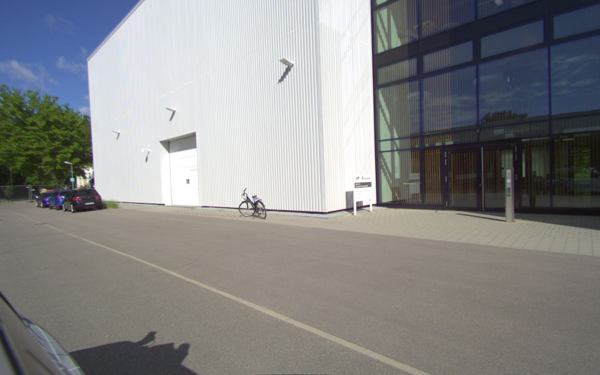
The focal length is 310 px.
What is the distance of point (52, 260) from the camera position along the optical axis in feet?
22.6

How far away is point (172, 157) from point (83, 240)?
12.5 meters

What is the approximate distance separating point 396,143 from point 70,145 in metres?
47.3

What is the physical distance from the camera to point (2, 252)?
799 centimetres

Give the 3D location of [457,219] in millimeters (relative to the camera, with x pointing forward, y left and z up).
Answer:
(9753, -5069, -1011)

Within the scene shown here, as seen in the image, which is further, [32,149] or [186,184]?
[32,149]

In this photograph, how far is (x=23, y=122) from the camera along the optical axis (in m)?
42.0

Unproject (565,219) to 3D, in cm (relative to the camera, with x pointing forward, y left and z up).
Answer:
(884, -764, -92)

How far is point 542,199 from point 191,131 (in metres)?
16.8

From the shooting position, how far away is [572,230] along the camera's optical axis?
730cm

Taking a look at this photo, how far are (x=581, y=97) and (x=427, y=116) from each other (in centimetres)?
467

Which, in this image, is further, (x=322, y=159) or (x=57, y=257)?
(x=322, y=159)

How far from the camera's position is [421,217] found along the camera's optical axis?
1063 centimetres

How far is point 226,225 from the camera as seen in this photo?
1101cm

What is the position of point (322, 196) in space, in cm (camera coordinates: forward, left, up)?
(1179, -103, -35)

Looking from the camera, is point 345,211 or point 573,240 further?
point 345,211

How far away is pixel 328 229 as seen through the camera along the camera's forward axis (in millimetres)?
8966

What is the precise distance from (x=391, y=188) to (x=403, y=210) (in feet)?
8.39

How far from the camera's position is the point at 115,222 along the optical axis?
14.2 m

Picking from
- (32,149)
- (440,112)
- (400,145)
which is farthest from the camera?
(32,149)

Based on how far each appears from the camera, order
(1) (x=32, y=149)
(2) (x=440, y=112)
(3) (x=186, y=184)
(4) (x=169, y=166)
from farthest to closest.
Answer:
(1) (x=32, y=149) → (4) (x=169, y=166) → (3) (x=186, y=184) → (2) (x=440, y=112)

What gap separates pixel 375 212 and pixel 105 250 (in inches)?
366

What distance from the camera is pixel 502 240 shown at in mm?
6645
